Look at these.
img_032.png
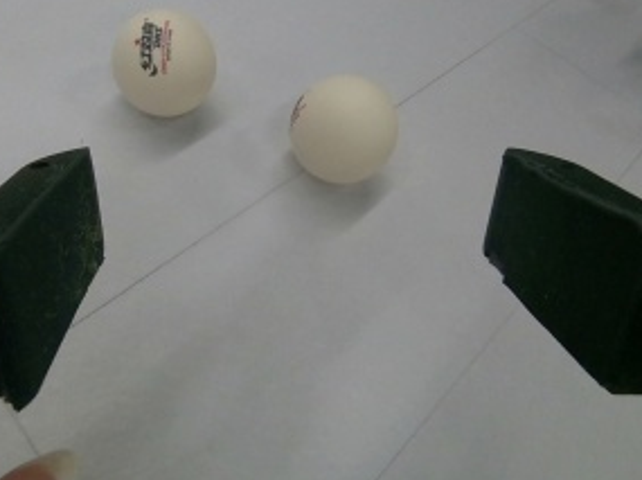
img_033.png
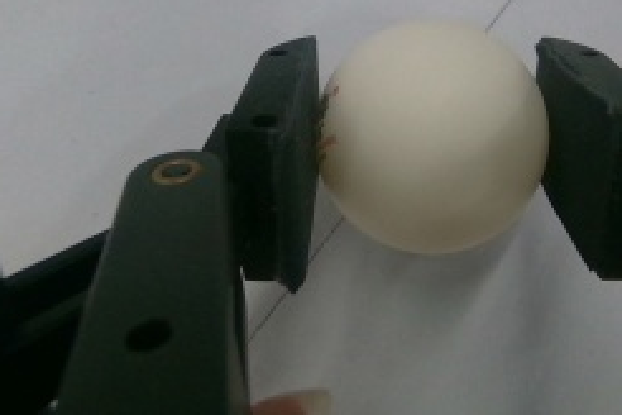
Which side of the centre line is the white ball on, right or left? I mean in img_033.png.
right
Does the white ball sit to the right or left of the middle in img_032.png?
left
